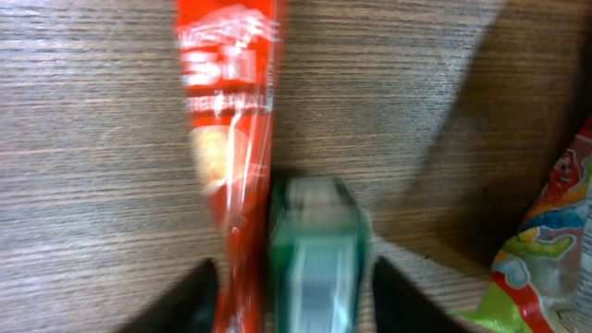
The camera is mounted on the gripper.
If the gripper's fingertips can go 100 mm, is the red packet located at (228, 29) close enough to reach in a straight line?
Yep
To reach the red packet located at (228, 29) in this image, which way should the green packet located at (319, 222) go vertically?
Up
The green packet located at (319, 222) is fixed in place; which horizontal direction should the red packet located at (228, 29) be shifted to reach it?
Right
